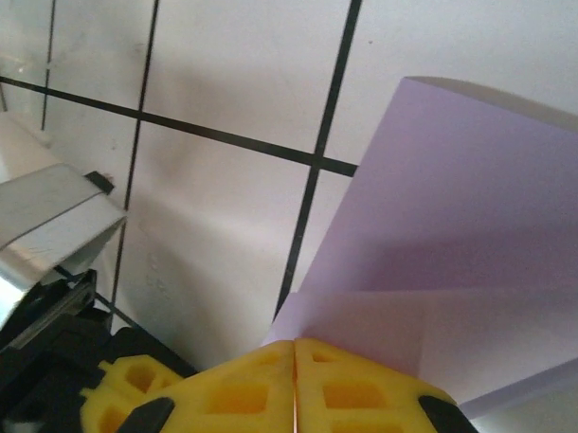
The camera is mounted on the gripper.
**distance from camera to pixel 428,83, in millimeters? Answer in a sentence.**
The range from the camera to pixel 428,83 is 101 millimeters.

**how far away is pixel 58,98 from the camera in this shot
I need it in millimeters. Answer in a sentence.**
The depth of pixel 58,98 is 220 millimeters.

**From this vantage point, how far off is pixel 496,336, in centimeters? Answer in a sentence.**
The camera sees pixel 496,336 at a depth of 7.8 centimeters.

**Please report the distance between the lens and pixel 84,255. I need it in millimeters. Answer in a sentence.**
Pixel 84,255 lies at roughly 122 millimeters from the camera.

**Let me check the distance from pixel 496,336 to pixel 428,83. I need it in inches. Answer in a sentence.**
distance from pixel 496,336 to pixel 428,83 is roughly 2.6 inches

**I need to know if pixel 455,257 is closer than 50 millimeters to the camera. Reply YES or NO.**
NO.

